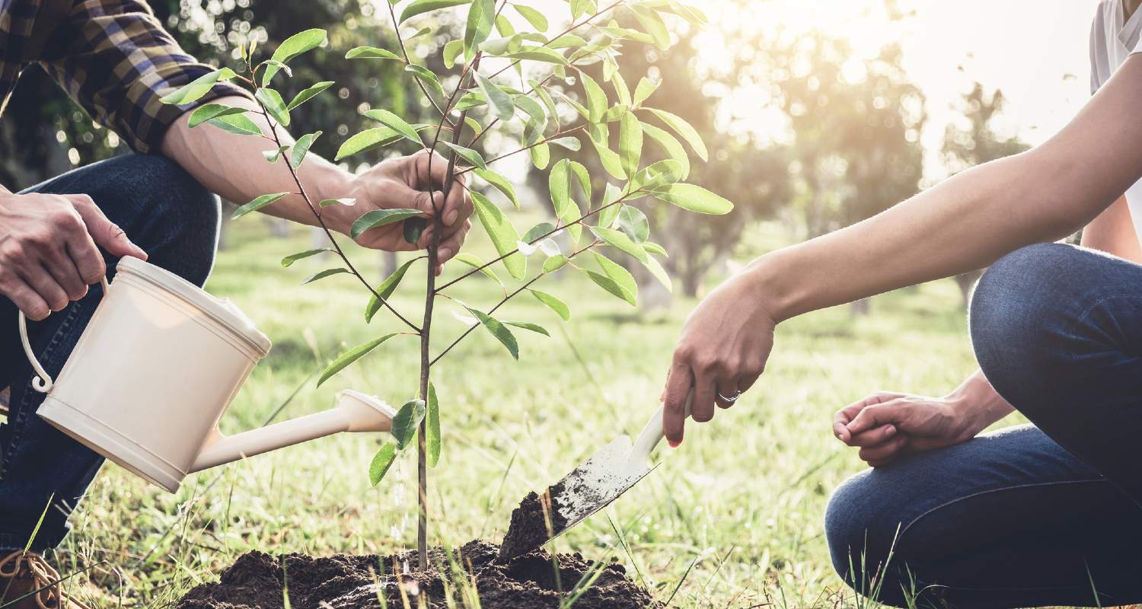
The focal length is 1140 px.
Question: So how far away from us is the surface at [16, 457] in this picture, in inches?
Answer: 42.7in

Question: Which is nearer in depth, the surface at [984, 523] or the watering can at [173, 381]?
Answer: The watering can at [173, 381]

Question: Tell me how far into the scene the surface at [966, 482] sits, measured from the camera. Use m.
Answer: 1.135m

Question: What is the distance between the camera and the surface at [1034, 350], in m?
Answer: 0.959m

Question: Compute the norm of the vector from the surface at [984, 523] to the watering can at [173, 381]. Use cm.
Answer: 77.8cm

